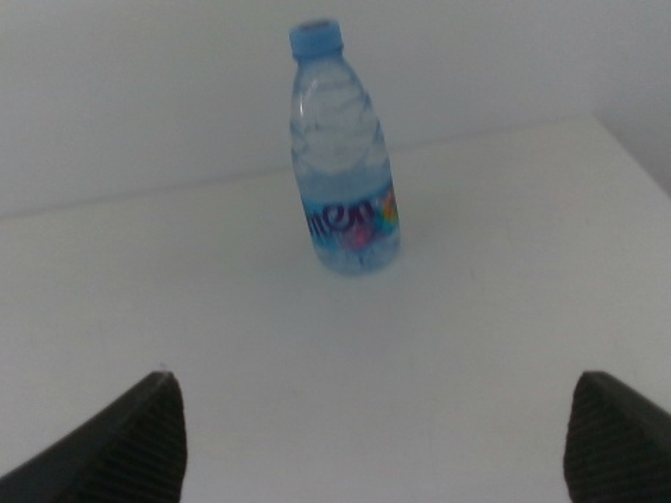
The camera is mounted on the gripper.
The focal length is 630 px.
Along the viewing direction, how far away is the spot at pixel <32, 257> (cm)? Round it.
58 centimetres

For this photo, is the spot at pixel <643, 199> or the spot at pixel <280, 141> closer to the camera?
the spot at pixel <643, 199>

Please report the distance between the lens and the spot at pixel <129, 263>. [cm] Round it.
54 centimetres

